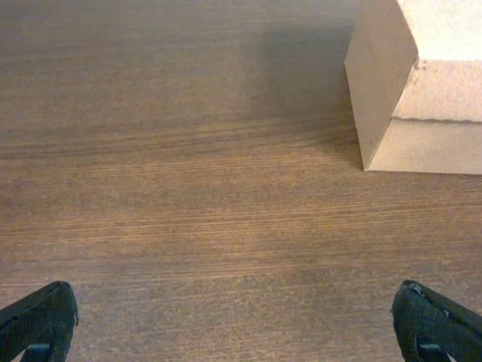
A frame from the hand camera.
Euclidean distance, fingertips → the box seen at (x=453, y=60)? Use centimetres. Tell me briefly. Answer: Approximately 15.8 centimeters.
